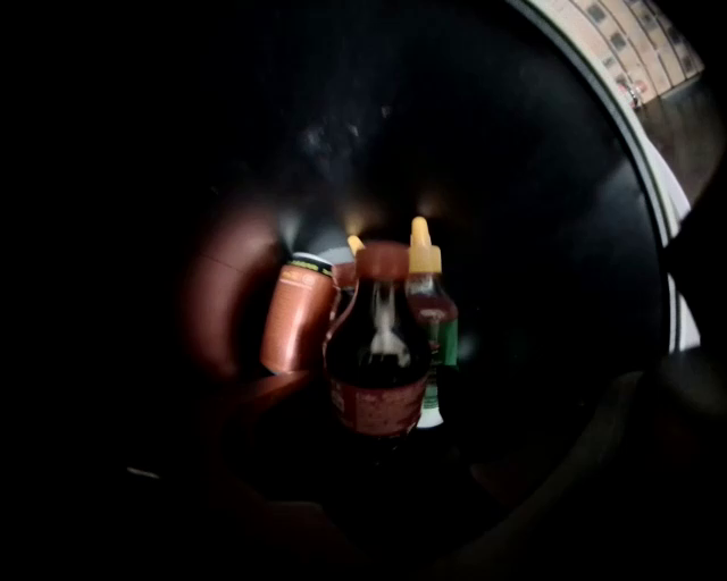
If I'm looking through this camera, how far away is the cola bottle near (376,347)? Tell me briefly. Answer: Roughly 7.0 cm.
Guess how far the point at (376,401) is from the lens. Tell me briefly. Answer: Estimated at 6.8 cm.
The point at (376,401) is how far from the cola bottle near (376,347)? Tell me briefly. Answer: Best guess: 2.5 cm.
